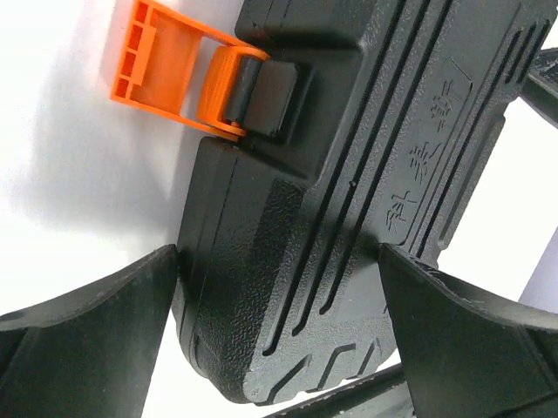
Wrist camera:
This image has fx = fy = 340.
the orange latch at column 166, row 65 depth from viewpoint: 0.12 m
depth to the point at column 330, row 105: 0.11 m
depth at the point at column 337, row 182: 0.12 m
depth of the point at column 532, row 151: 0.42 m
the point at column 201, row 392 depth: 0.22 m
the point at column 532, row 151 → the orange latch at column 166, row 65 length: 0.46 m
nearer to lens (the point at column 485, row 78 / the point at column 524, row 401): the point at column 524, row 401
